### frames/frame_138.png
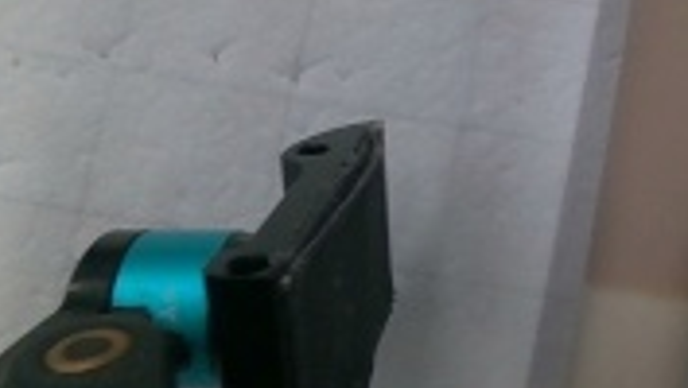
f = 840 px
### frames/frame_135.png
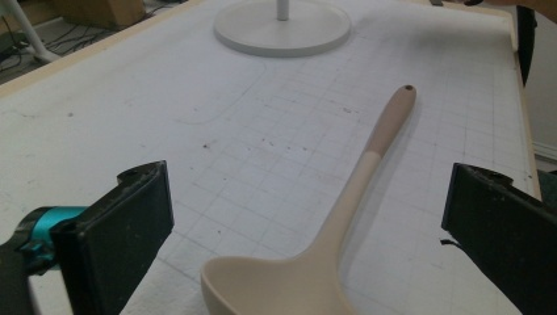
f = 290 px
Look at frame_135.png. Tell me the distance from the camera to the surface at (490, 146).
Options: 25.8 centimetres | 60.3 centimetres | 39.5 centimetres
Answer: 25.8 centimetres
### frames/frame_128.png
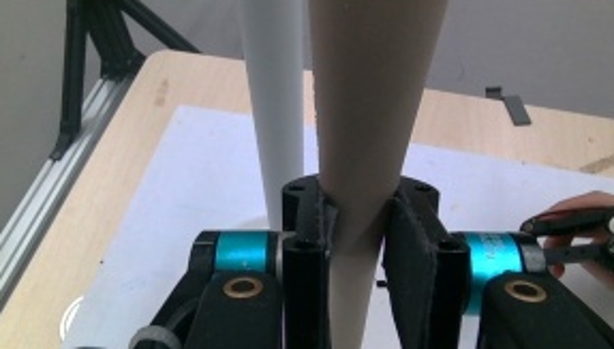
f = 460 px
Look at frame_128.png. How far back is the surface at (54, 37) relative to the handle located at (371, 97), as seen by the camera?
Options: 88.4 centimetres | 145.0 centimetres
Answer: 145.0 centimetres
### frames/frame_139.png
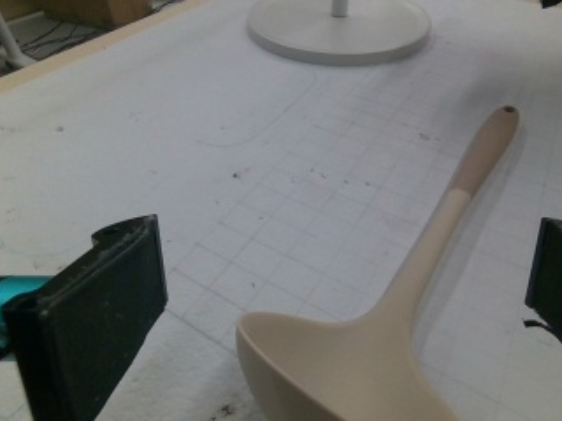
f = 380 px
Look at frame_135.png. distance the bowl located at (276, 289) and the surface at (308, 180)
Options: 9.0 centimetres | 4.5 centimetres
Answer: 9.0 centimetres
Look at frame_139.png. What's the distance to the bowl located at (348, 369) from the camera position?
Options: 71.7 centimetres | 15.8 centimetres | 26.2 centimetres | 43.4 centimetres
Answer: 15.8 centimetres
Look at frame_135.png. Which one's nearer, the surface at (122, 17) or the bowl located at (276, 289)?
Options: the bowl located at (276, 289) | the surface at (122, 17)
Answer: the bowl located at (276, 289)
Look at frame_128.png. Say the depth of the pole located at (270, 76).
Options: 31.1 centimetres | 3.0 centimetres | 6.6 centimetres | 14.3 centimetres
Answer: 14.3 centimetres
